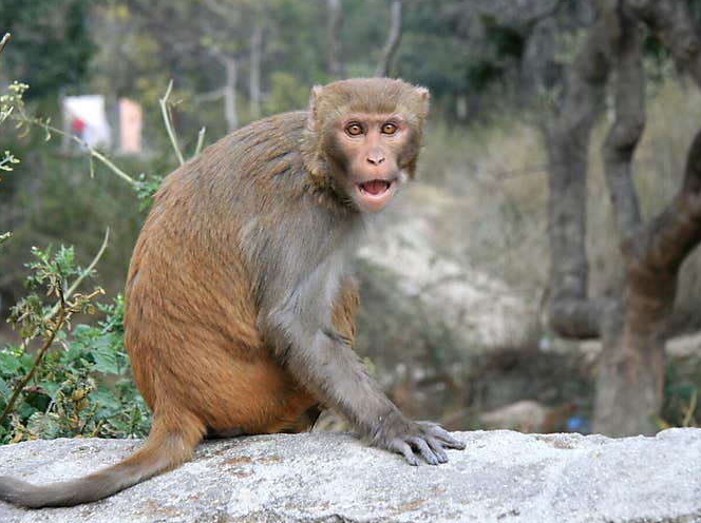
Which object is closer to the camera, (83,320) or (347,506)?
(347,506)

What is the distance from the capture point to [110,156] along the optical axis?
989cm

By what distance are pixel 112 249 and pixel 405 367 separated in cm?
347

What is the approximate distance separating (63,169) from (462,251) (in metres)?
5.50

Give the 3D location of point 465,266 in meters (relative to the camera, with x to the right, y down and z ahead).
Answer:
(1.52, 0.06, 14.32)

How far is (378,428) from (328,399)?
0.23 metres

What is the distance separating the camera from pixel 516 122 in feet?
58.1

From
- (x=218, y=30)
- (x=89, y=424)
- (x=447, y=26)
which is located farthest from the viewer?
(x=218, y=30)

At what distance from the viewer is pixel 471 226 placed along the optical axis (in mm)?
15765

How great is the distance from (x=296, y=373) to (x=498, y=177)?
1009 cm

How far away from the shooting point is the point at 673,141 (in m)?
13.9

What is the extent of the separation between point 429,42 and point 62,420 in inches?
726

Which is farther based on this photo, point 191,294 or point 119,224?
point 119,224

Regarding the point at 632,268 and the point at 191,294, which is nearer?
the point at 191,294

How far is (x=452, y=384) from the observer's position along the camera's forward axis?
39.2 feet

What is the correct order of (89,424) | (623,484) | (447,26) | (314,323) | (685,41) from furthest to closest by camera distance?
(447,26) > (685,41) > (89,424) > (314,323) > (623,484)

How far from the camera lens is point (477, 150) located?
1888 cm

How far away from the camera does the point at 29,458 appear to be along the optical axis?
396 centimetres

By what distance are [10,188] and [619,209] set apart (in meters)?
7.21

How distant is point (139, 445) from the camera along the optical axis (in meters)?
4.09

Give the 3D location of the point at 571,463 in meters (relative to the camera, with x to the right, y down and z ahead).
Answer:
(0.71, 0.65, 3.47)

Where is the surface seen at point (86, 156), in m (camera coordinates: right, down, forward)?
(-3.45, -1.37, 14.18)

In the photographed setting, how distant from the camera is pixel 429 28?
72.8 ft
